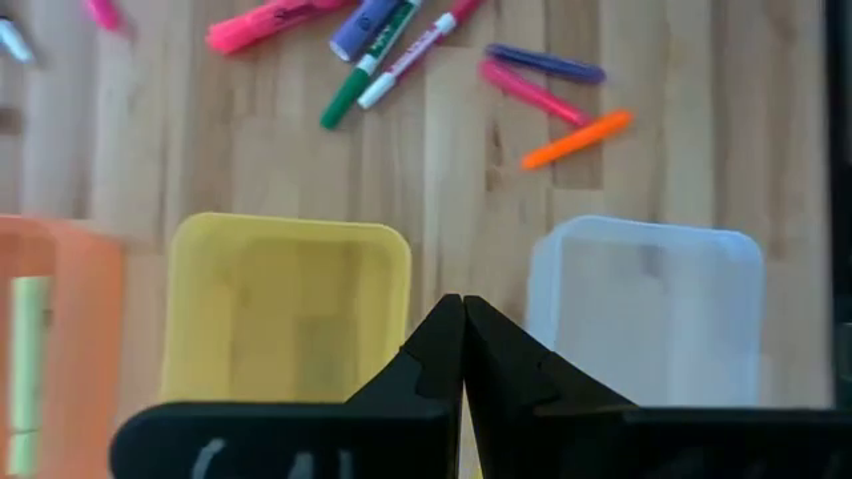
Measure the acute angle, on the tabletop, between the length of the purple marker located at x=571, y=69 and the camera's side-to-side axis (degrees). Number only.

11

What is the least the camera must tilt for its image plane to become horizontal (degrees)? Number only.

5

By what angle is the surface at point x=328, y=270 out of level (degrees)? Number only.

3

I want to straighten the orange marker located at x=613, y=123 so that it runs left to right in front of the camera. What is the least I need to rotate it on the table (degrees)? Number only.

27

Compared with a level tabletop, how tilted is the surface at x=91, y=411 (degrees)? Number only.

85

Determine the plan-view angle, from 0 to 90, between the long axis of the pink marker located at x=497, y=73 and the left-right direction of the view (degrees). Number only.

29

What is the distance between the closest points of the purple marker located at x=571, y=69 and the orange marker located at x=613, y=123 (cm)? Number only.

2.4

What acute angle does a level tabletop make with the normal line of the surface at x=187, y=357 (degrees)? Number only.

1

